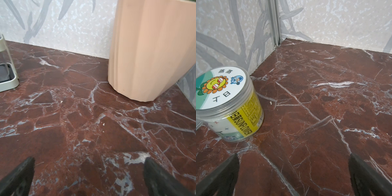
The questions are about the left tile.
- left or right from the fingertips to the peach plant pot @ (155,51): Right.
- forward gap from fingertips along the gripper's axis to the peach plant pot @ (155,51): 13.5 cm.
